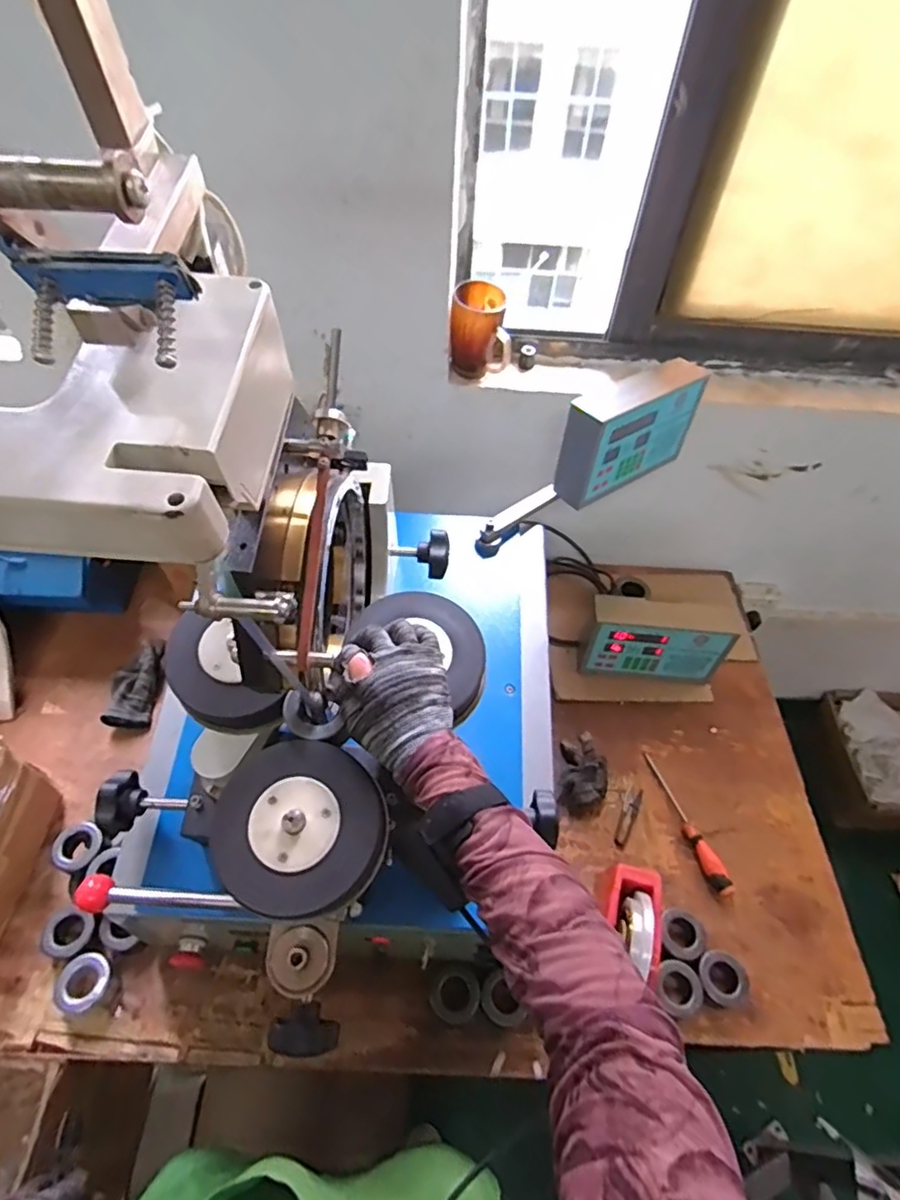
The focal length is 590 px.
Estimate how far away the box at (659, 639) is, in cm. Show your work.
Edge pixels: (587, 631), (733, 647)
Real size: about 24.5 cm
Size in pixels = sqrt((733 - 587)^2 + (647 - 631)^2) = 147 px
Distance from the camera = focal length * real size / size in pixels = 590 * 24.5 / 147 = 98.3 cm
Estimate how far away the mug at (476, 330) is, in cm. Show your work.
Edge pixels: (477, 279), (477, 381)
Real size: about 15.3 cm
Size in pixels = 381 - 279 = 102 px
Distance from the camera = focal length * real size / size in pixels = 590 * 15.3 / 102 = 88.5 cm
